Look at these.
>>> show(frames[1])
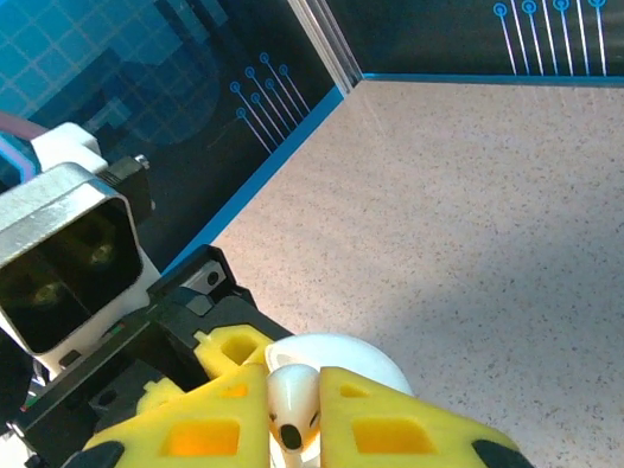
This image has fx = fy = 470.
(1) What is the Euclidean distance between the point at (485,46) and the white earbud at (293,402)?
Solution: The Euclidean distance from the point at (485,46) to the white earbud at (293,402) measures 26.1 inches.
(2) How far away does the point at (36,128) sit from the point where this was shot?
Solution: In this image, the depth of the point at (36,128) is roughly 6.3 inches.
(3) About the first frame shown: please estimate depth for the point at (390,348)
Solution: Seen from the camera, the point at (390,348) lies at a depth of 17.7 inches.
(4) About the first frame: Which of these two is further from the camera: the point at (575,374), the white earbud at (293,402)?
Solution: When the point at (575,374) and the white earbud at (293,402) are compared by camera distance, the farther is the point at (575,374).
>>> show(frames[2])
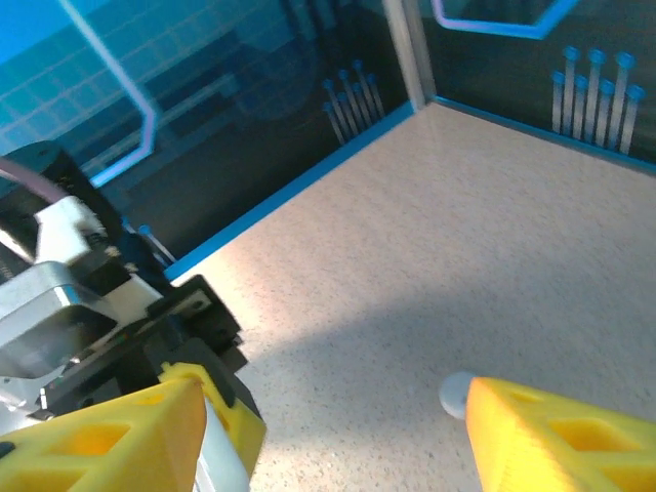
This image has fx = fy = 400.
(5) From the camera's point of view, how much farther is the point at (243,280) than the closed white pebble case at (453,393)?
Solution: The depth gap between the closed white pebble case at (453,393) and the farther point at (243,280) is 10.6 inches.
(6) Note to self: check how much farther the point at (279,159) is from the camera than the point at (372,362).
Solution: The additional distance from the camera to the point at (279,159), beyond the point at (372,362), is 12.9 inches.
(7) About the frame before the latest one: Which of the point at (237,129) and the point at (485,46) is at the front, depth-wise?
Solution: From the camera's viewpoint, the closer of the point at (237,129) and the point at (485,46) is the point at (485,46).
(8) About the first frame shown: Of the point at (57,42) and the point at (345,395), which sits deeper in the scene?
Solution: Of the point at (57,42) and the point at (345,395), the one farther from the camera is the point at (57,42).
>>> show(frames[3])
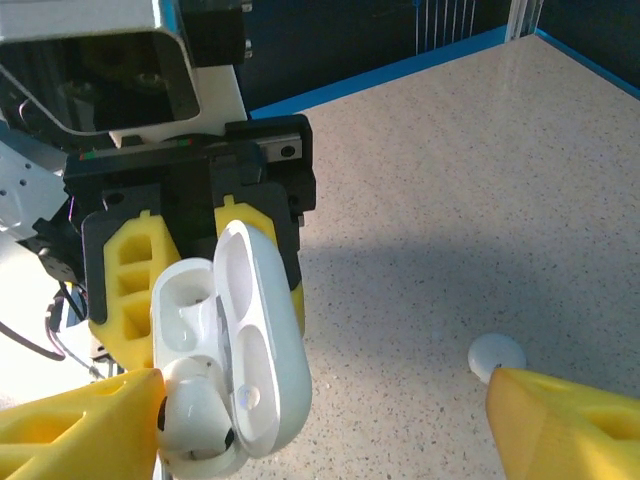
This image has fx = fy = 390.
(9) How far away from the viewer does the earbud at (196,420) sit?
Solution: The z-distance from the camera to the earbud at (196,420) is 3.5 inches.
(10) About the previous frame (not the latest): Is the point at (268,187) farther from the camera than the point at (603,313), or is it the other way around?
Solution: Of the point at (268,187) and the point at (603,313), the more remote from the camera is the point at (268,187).
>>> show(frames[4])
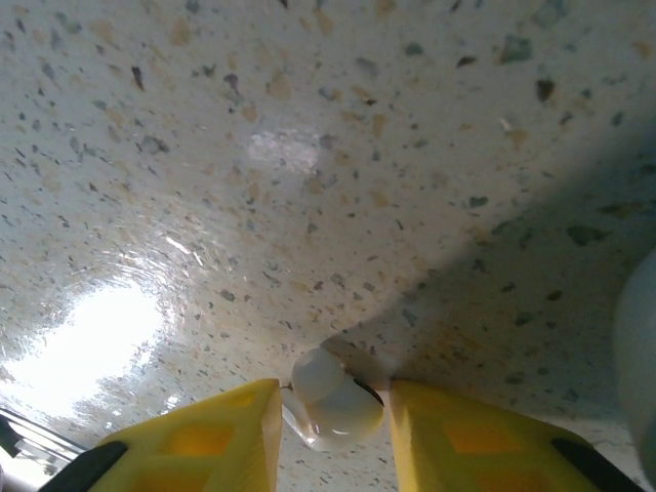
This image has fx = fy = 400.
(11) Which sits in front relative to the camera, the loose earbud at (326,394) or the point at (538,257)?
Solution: When the loose earbud at (326,394) and the point at (538,257) are compared by distance to the camera, the closer is the point at (538,257).
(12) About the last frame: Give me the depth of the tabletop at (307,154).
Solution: The tabletop at (307,154) sits 2.4 inches from the camera.
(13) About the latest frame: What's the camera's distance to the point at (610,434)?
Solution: The depth of the point at (610,434) is 3.0 inches.
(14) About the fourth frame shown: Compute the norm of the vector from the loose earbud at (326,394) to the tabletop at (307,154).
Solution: The tabletop at (307,154) lies at a distance from the loose earbud at (326,394) of about 2.0 inches.
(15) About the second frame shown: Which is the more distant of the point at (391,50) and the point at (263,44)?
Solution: Of the point at (391,50) and the point at (263,44), the one farther from the camera is the point at (391,50).
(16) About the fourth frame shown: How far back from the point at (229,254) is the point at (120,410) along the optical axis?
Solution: Relative to the point at (229,254), the point at (120,410) is further back by 3.6 inches.
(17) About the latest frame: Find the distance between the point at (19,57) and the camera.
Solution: The estimated depth of the point at (19,57) from the camera is 2.8 inches.
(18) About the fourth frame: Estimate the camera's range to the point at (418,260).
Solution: In camera coordinates, the point at (418,260) has a depth of 2.6 inches.
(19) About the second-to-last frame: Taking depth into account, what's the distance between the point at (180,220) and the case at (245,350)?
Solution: The actual distance between the point at (180,220) and the case at (245,350) is close to 3.3 inches.
